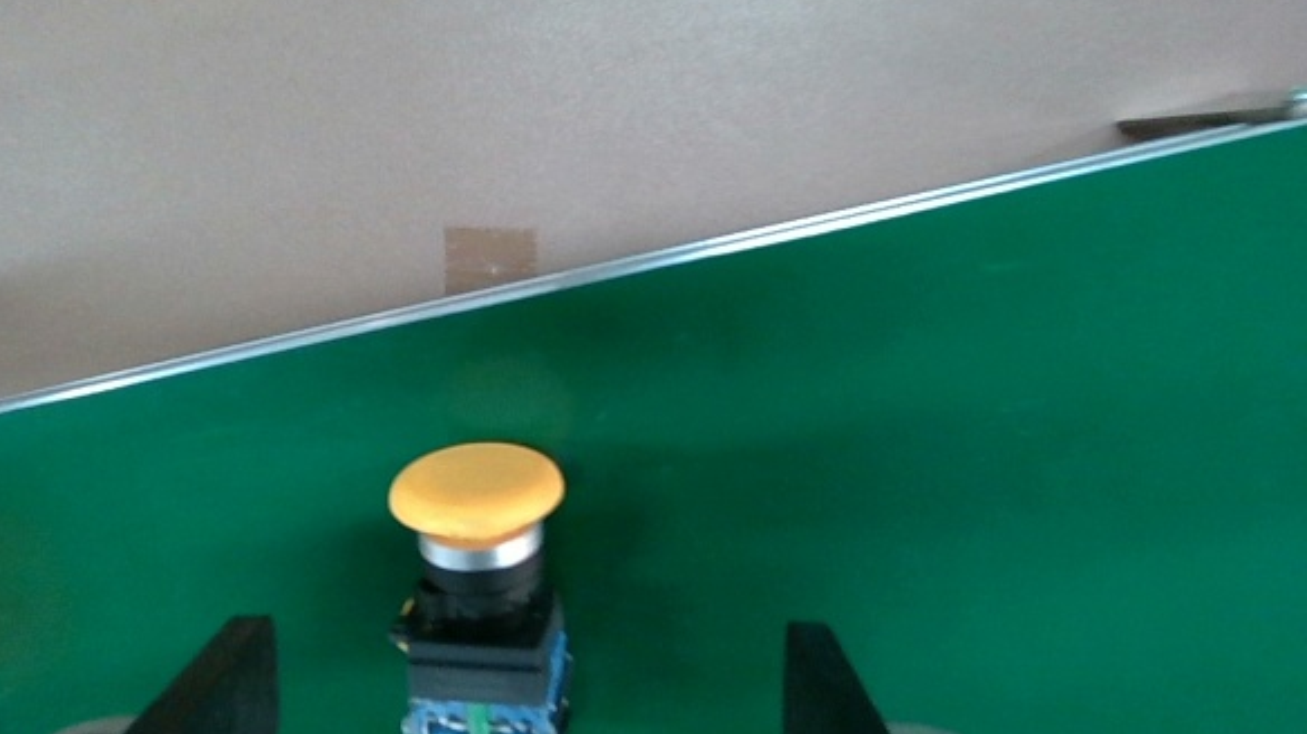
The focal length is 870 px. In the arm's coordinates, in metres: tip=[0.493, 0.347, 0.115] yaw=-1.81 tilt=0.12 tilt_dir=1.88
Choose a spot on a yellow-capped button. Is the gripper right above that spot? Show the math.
Yellow-capped button: at (468, 495)
Where the gripper would land: (571, 538)
Offset right in the picture ≈ -0.019 m
Offset up in the picture ≈ 0.019 m
Picture right, in the arm's axes = (cos(yaw), sin(yaw)) = (cos(-1.81), sin(-1.81)) = (-0.237, -0.972)
Picture up, in the arm's axes = (-sin(yaw), cos(yaw)) = (0.972, -0.237)
Move = offset right · picture right + offset up · picture up = -0.019 · (-0.237, -0.972) + 0.019 · (0.972, -0.237) = (0.023, 0.014) m
New position = tip + move = (0.493, 0.347) + (0.023, 0.014) = (0.516, 0.361) m
Length of the move = √(0.023² + 0.014²) = 0.027 m
Lined up (within 0.02 m)? 0.027 ≥ 0.02, so no
